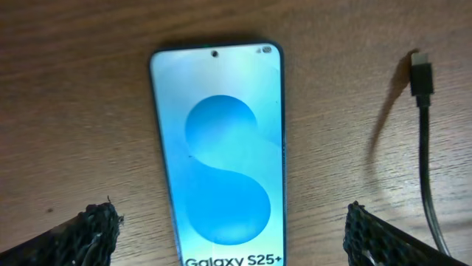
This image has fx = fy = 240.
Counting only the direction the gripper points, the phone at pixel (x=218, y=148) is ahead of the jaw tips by 0.057 m.
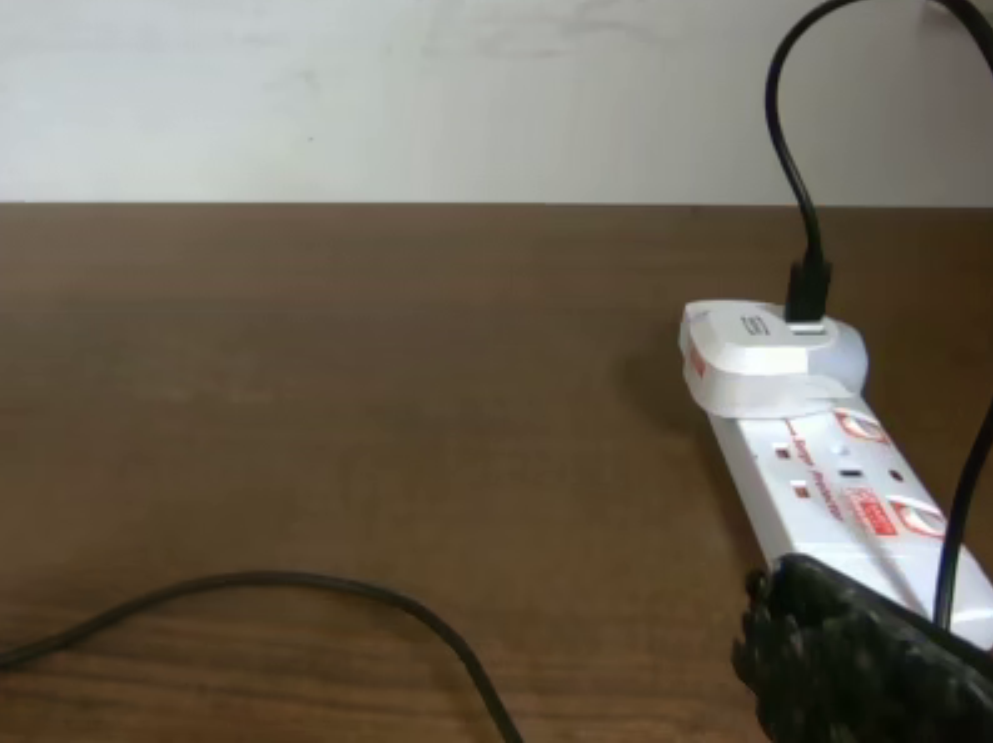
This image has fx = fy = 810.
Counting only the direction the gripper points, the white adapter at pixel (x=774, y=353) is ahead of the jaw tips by 0.228 m.
